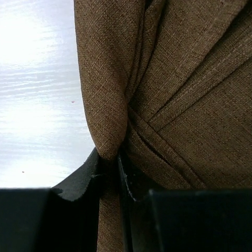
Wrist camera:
Question: Say whether the napkin seen at (207, 105) is left of the gripper.
Answer: no

Question: Project the fingertip-to-napkin seen at (207, 105) vector onto the approach axis: how long is it?
Answer: 0.6cm

